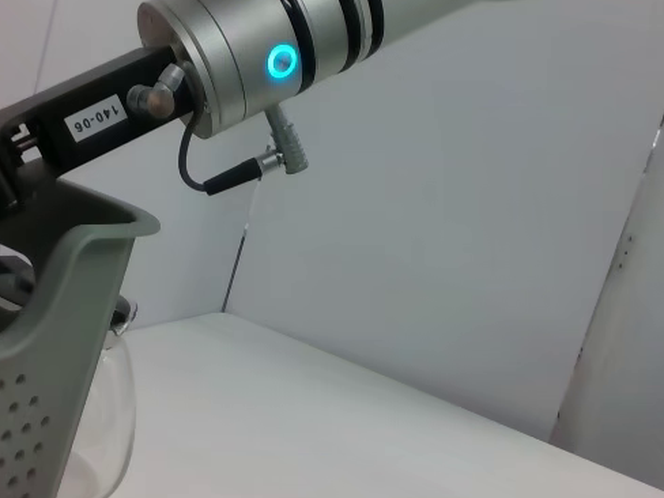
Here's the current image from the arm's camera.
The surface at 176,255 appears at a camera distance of 84.7 centimetres.
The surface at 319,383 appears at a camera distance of 83.8 centimetres.
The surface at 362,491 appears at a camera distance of 61.9 centimetres.
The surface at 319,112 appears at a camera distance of 94.3 centimetres.
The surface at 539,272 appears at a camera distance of 88.9 centimetres.
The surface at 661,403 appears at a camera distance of 87.1 centimetres.
